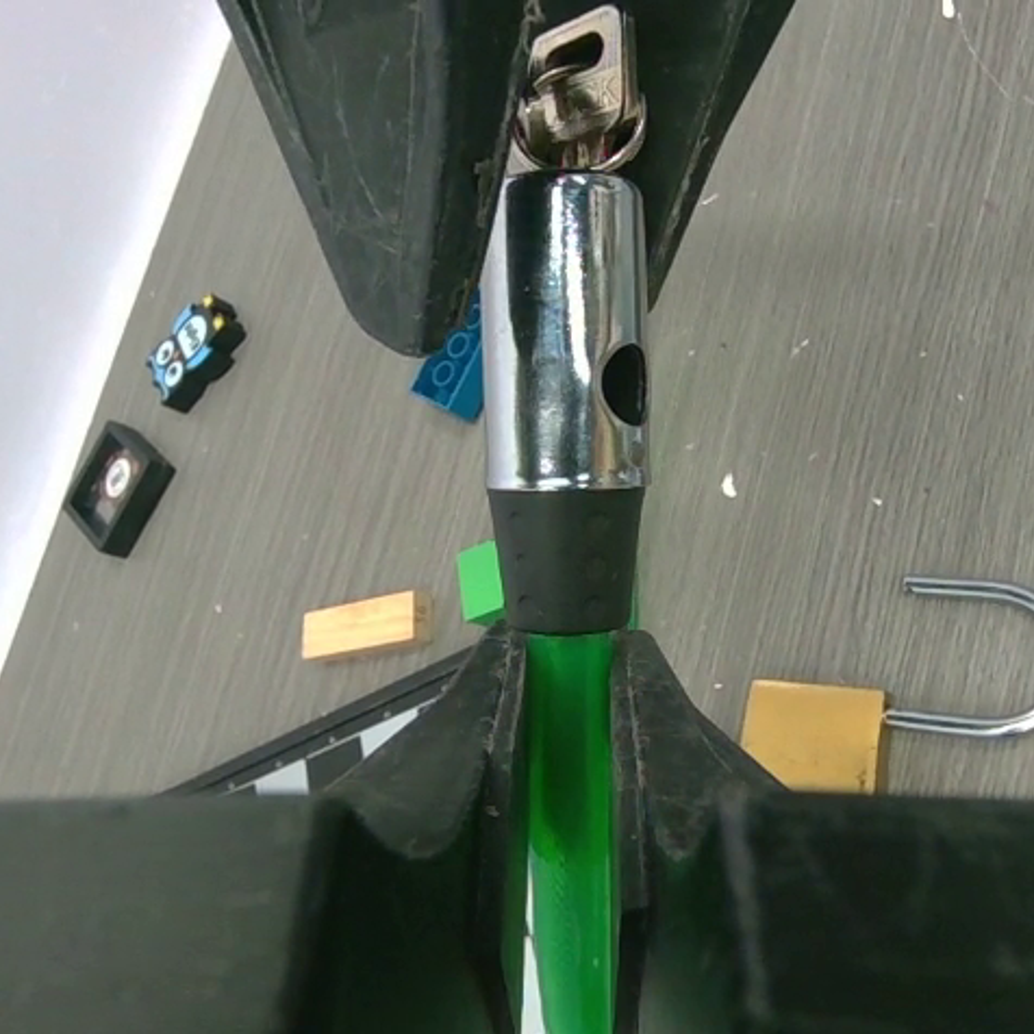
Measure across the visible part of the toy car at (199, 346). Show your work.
Real size ~ 7.4 cm
Endpoints: (156, 389), (235, 311)
Apparent size = sqrt((235 - 156)**2 + (389 - 311)**2) = 111 px
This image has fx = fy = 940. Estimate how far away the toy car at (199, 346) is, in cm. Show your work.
Depth = focal length * real size / apparent size = 940 * 7.4 / 111 = 62.7 cm
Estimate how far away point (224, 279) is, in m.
0.63
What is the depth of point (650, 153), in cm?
12.2
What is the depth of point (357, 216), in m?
0.10
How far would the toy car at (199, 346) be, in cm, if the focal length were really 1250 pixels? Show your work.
Depth = focal length * real size / apparent size = 1250 * 7.4 / 111 = 83.3 cm
